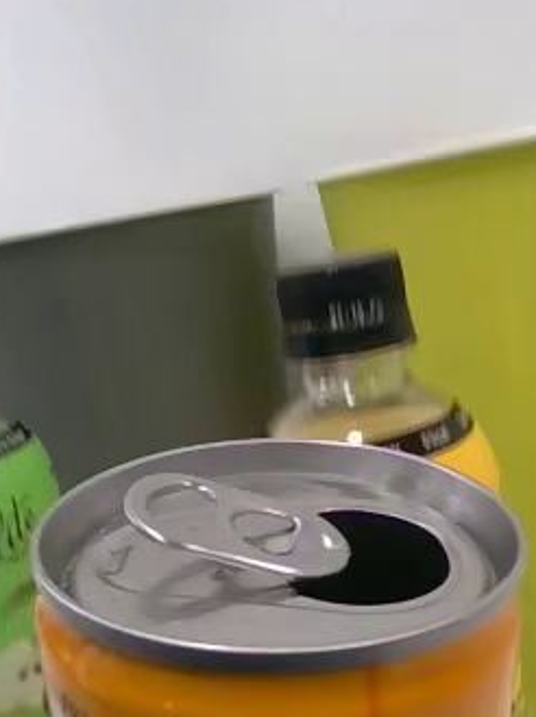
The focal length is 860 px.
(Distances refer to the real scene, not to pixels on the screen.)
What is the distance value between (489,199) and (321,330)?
0.11 meters

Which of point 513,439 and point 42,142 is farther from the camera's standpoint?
point 42,142

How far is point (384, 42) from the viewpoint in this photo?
47.8cm

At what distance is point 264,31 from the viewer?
50.7 cm

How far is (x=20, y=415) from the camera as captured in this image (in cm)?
38.9

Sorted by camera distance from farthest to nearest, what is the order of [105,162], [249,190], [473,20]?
[105,162] > [249,190] > [473,20]

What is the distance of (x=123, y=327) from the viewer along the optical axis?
38.0 centimetres

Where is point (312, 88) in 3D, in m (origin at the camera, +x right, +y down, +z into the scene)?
(0.026, -0.152, 0.500)

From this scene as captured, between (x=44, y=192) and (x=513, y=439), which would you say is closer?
(x=513, y=439)

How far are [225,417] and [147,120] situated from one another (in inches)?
9.16

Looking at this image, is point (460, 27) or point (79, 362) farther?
point (460, 27)

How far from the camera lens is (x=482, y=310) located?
294 millimetres

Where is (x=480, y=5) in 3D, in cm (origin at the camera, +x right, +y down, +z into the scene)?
(10.9, -18.0, 45.3)

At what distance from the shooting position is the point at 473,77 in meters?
0.46

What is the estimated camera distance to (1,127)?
0.60 m

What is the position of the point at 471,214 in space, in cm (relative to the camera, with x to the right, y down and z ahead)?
(6.7, -4.7, 28.4)

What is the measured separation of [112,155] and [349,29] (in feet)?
0.57

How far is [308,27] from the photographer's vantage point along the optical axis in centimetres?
49.5

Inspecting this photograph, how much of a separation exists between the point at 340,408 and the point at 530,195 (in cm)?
12.0

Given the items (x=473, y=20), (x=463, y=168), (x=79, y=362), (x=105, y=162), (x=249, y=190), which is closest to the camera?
(x=463, y=168)

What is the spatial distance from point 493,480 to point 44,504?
0.491 ft

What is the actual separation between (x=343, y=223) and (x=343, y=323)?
0.470 ft

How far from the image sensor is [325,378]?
0.648ft
